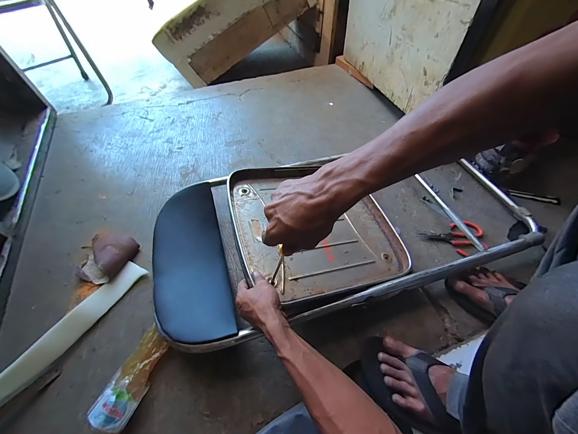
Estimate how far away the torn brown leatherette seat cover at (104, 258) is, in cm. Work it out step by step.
Edges: (120, 234), (95, 284)
Real size ~ 14.1 cm
Size in the image = sqrt((120 - 95)**2 + (284 - 234)**2) = 56 px
Focal length ~ 250 px
Distance from the camera = focal length * real size / size in the image = 250 * 14.1 / 56 = 62.9 cm
